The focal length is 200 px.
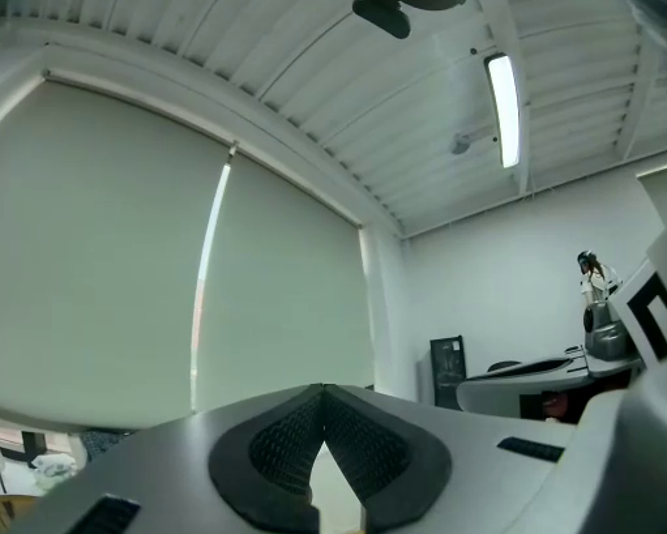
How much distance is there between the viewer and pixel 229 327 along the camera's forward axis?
97.4 centimetres

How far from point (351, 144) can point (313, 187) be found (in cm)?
58.8

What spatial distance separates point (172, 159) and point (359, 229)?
6.978ft

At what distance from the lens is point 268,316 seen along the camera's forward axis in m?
1.19

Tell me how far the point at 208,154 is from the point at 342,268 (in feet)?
5.04

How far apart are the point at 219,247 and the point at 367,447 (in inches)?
48.89

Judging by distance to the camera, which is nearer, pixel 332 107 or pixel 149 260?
pixel 149 260

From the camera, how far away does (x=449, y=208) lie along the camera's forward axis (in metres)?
2.75

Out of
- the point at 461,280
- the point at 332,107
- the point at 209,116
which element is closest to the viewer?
the point at 209,116

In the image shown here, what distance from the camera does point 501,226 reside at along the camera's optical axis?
235.4cm

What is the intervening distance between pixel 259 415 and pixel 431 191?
9.701 ft

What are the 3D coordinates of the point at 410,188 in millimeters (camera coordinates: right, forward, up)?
(999, 2438, 1027)

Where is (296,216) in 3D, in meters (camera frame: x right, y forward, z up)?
(-0.318, 1.708, 0.453)

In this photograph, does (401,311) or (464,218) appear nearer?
(401,311)

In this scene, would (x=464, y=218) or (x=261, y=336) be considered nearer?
(x=261, y=336)

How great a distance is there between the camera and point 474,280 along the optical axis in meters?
2.42

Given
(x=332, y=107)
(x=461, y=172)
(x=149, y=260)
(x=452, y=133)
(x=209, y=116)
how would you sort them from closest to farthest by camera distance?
1. (x=149, y=260)
2. (x=209, y=116)
3. (x=332, y=107)
4. (x=452, y=133)
5. (x=461, y=172)

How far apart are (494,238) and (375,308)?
201.5 centimetres

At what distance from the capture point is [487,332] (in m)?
2.13

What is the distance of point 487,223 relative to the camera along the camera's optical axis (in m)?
2.49

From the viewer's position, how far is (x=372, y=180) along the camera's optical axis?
2.32 meters

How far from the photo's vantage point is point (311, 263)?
1671 millimetres

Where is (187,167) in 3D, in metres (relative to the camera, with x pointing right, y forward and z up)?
(-0.918, 1.023, 0.660)
